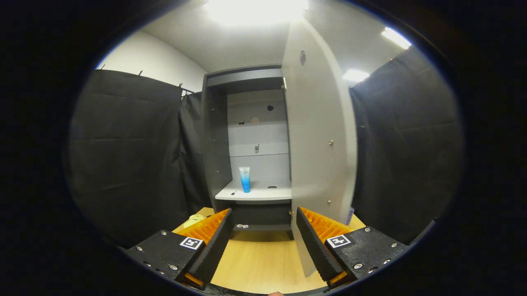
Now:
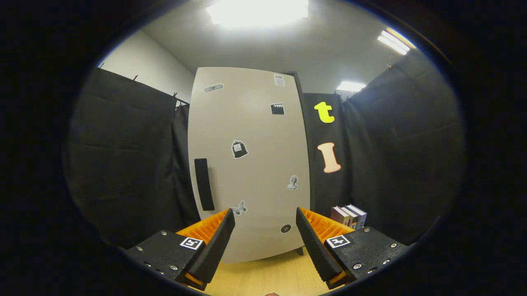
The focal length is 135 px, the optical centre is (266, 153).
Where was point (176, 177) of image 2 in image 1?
[183, 162]
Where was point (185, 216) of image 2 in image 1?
[190, 200]
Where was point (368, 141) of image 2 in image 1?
[368, 131]
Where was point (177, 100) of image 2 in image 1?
[182, 90]
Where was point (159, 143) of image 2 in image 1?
[166, 131]
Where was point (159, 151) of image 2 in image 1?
[167, 138]
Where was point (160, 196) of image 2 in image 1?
[167, 180]
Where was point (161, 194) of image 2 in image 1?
[168, 178]
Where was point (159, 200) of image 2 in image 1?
[166, 183]
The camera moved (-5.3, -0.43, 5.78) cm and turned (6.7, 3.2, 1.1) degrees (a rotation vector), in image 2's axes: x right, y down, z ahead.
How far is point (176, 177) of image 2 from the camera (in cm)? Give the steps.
In image 1: (183, 162)
Lens distortion: too large to triangulate
Depth ≈ 91.9 cm
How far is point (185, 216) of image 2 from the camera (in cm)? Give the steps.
In image 1: (190, 200)
Lens distortion: too large to triangulate
Depth ≈ 85.6 cm
